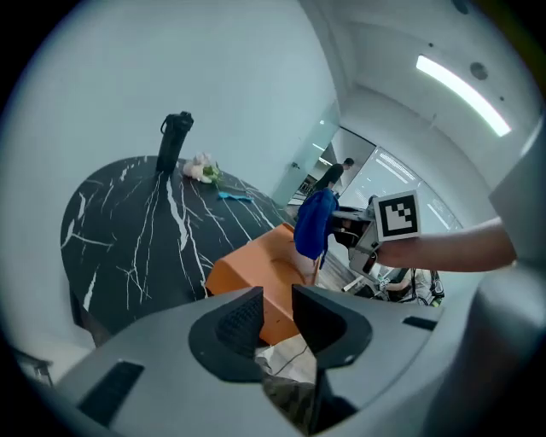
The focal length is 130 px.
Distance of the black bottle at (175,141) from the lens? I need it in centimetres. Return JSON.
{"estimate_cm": 32.6}
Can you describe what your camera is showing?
A black table with white veining stands in a bright white room, with an orange container beside it and someone's arm reaching in from the right near a blue item and a device with a square marker.
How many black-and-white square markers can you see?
One
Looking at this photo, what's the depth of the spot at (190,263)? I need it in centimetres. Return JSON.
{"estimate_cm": 19.7}
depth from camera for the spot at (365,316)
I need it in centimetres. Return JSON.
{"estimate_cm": 4.5}
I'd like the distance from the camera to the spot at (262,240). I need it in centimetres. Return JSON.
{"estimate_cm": 25.5}
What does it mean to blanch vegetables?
Boil briefly, then chill in ice water
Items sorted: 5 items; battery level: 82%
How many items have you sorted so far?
5 items
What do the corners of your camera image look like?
Dark and rounded off
